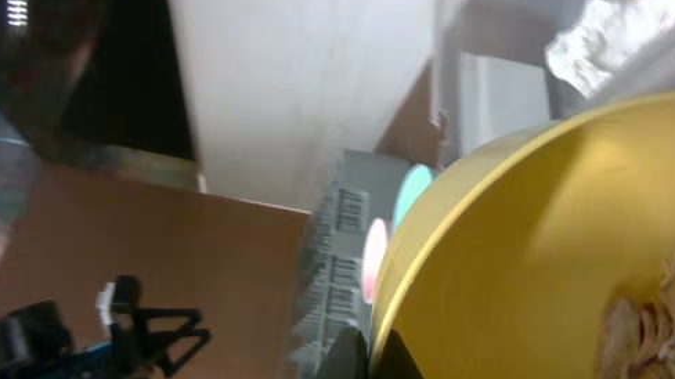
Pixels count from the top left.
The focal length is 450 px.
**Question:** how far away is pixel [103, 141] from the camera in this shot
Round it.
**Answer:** 1.08 m.

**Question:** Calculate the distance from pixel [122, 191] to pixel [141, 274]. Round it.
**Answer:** 0.21 m.

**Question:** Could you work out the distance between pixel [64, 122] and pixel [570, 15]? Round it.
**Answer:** 1.04 m.

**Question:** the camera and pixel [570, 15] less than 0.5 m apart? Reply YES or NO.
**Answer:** YES.

